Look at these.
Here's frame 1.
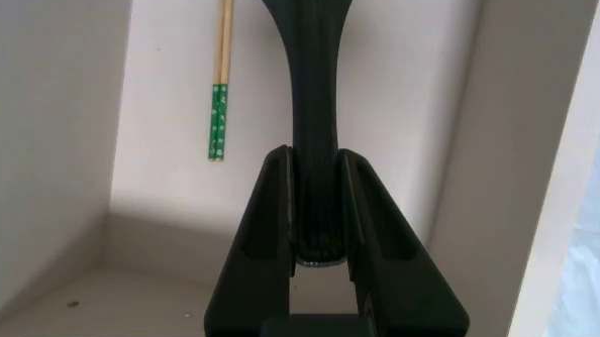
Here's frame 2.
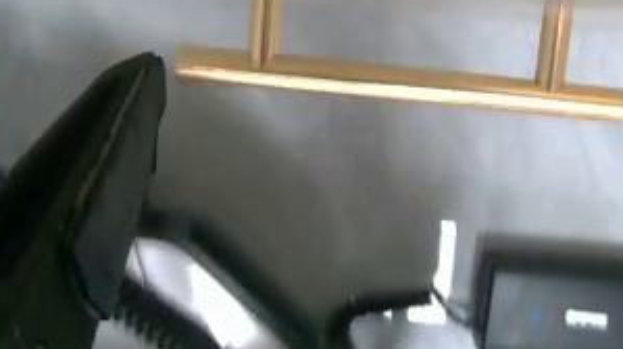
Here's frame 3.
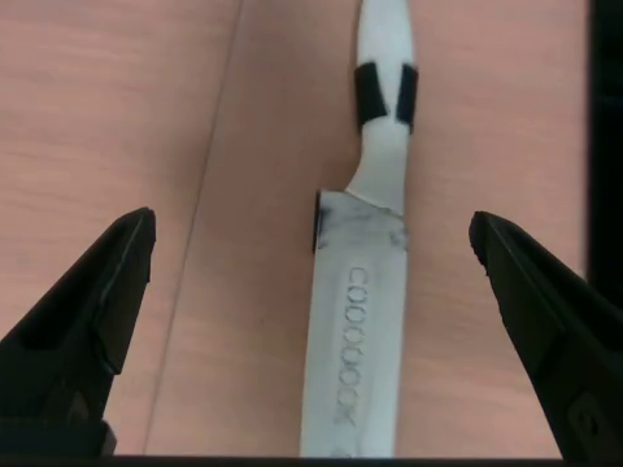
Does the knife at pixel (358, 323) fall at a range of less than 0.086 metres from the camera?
No.
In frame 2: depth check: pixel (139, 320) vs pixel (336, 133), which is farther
Between pixel (139, 320) and pixel (336, 133), the more distant from the lens is pixel (336, 133).
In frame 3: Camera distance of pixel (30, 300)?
The distance from the camera to pixel (30, 300) comes out to 0.20 metres.
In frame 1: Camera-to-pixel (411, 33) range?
The estimated depth of pixel (411, 33) from the camera is 0.32 metres.
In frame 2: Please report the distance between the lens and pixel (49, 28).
The estimated depth of pixel (49, 28) from the camera is 0.68 metres.
